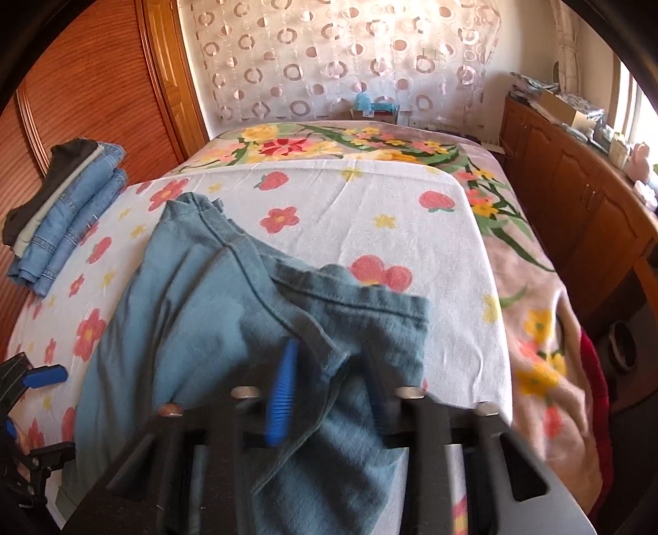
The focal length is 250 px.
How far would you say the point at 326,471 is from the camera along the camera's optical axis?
10.8cm

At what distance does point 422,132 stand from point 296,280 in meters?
1.26

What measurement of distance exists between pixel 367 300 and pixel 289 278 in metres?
0.06

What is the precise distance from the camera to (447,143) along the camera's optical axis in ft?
3.22

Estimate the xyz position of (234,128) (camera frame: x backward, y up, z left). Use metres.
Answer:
(-1.789, 1.300, 0.786)

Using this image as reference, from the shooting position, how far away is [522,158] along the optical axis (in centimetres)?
114.5

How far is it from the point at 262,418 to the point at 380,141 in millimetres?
1150

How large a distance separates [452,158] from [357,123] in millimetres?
537

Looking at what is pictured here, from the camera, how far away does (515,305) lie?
0.43 meters

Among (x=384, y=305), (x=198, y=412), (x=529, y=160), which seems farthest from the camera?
(x=529, y=160)

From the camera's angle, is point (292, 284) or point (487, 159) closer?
point (292, 284)

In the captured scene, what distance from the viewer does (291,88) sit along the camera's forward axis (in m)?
1.47

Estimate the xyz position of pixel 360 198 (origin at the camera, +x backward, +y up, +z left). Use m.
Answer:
(-0.245, 0.084, -0.033)

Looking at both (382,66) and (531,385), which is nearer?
(531,385)

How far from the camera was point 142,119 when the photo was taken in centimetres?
75.4

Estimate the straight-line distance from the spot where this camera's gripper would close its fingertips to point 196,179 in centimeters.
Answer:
30.6

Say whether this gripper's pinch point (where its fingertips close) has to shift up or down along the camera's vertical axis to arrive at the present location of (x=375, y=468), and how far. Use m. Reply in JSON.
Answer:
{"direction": "down", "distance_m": 0.058}

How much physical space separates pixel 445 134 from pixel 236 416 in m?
1.43

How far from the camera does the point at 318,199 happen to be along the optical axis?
24.5cm

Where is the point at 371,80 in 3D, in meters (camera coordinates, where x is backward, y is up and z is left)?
(-1.348, 1.388, -0.302)

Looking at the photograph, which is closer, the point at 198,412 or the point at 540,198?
the point at 198,412

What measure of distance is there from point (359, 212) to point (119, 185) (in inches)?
15.35

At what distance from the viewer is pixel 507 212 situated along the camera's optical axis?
2.026 feet

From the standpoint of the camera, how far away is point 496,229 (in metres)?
0.57

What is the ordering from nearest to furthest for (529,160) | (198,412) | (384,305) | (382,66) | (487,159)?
(198,412) < (384,305) < (487,159) < (529,160) < (382,66)

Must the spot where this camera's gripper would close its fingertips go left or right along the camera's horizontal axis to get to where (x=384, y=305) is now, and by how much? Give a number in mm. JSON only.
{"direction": "right", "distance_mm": 35}

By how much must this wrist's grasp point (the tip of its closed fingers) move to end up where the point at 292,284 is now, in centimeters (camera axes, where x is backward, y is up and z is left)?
(-4.8, 3.6, 2.6)
